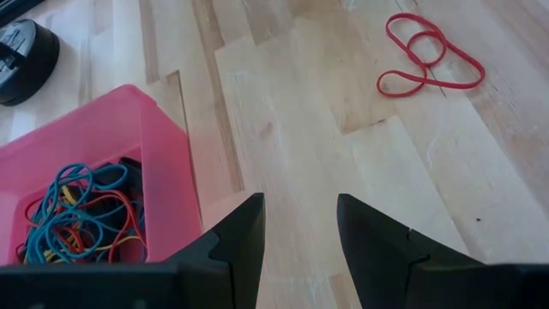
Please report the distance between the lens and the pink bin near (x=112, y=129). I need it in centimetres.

25.4 centimetres

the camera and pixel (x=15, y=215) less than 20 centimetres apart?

No

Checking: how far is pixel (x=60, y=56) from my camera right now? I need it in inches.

15.2 inches

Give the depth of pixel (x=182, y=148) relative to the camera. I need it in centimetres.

24.7 centimetres

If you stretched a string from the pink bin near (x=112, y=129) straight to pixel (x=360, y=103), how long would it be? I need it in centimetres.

22.0 centimetres

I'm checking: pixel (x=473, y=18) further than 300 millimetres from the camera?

No

